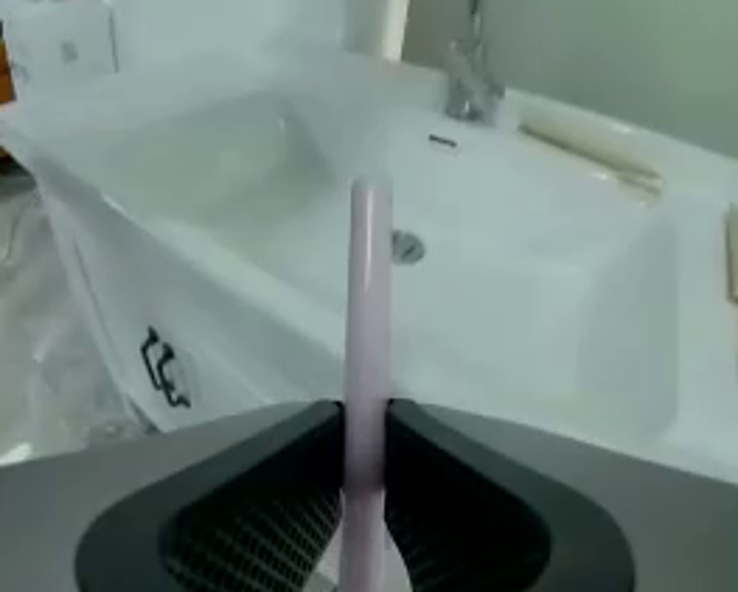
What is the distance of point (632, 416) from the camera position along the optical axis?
0.285 meters

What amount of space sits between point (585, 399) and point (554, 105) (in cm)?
40.4

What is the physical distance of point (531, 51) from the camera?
603 mm

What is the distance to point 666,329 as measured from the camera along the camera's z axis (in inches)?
12.45

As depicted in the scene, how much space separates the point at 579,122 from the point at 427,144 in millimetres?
214

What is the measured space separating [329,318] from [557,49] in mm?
616

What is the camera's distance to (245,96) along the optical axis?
56.1cm

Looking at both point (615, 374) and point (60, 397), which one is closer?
point (615, 374)

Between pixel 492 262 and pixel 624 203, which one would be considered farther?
pixel 492 262

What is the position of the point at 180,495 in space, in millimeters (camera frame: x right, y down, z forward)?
(-32, 36, 71)

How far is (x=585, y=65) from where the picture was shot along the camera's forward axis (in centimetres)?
56.7

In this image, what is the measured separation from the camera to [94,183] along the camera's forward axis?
33.6cm

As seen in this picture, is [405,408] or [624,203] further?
[624,203]

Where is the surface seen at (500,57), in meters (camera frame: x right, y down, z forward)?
(0.233, -0.407, 0.637)

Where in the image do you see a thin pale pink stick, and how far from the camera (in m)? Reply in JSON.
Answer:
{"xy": [366, 281], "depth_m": 0.115}

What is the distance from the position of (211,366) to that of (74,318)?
1145 mm

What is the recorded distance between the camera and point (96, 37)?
3.447ft

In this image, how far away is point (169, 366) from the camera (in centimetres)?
50.5
